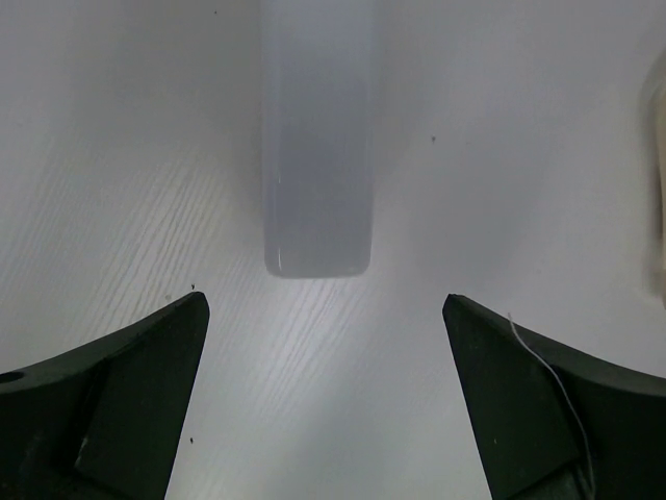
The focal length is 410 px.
Along the optical axis, pixel (28, 85) is offset behind pixel (94, 422) by 123 millimetres.
Out of pixel (529, 241) and pixel (232, 101), the one further from the camera is pixel (529, 241).
Pixel (255, 154) appears at a camera distance of 225 millimetres.
Pixel (137, 284) has a depth from the camera of 233 millimetres.
The camera sees pixel (566, 249) at a depth of 266 millimetres.
